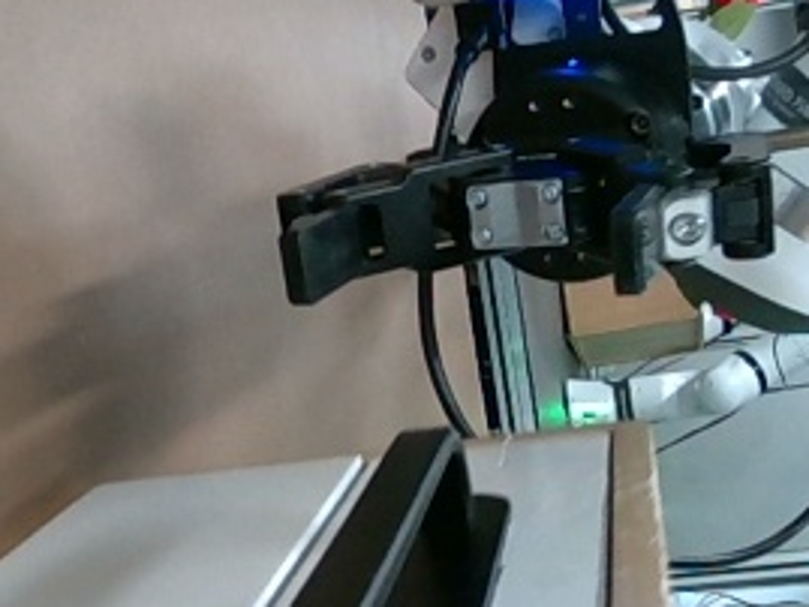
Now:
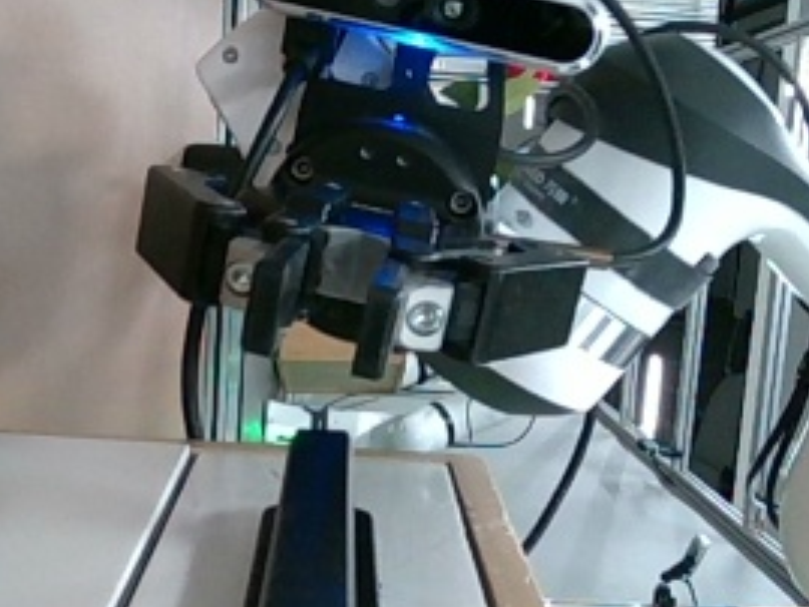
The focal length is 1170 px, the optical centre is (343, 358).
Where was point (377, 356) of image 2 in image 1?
moved
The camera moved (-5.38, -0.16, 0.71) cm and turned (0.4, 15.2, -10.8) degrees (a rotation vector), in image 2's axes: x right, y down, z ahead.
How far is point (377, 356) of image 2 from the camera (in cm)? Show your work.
In image 1: it moved, so can't triangulate
Estimated depth ≈ 36.7 cm
